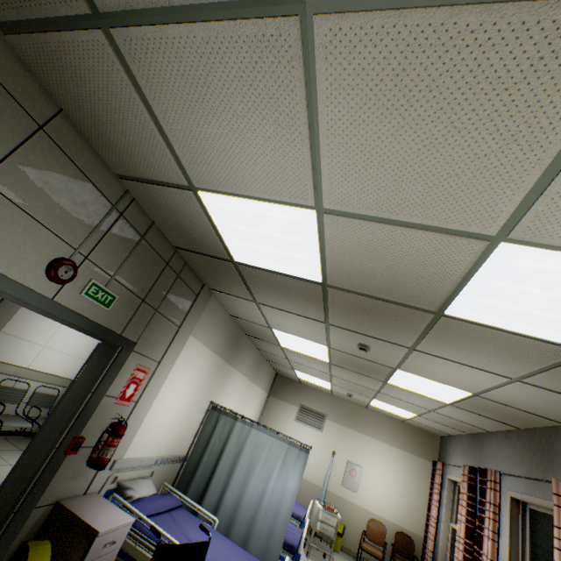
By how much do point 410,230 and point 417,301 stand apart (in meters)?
0.88

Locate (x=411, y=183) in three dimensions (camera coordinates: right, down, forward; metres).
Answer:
(0.66, -0.49, 1.41)

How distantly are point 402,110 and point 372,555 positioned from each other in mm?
8437

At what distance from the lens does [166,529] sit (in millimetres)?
2990

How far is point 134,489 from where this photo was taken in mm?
3268

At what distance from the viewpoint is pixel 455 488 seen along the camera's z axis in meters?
6.27

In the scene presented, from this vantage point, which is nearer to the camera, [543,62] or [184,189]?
[543,62]

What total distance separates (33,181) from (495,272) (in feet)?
9.94

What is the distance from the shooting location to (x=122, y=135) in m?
1.93

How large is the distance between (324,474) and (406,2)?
359 inches

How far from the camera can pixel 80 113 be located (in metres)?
1.90

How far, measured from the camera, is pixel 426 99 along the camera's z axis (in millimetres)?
1081

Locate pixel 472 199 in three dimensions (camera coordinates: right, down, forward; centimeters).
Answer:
(93, -39, 136)

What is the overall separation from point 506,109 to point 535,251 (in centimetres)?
84

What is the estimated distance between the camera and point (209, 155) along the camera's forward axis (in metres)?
1.78

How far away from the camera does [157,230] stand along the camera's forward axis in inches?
117

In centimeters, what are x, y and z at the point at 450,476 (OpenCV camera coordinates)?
(379, 438, 627)

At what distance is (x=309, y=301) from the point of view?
10.3 ft

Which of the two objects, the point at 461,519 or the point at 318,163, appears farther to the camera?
the point at 461,519

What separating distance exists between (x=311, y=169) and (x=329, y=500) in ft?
28.3

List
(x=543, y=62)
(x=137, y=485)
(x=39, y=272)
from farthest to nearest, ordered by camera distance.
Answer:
(x=137, y=485)
(x=39, y=272)
(x=543, y=62)

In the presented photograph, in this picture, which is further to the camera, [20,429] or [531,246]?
[20,429]

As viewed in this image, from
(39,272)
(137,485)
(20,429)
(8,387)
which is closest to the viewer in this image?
(39,272)
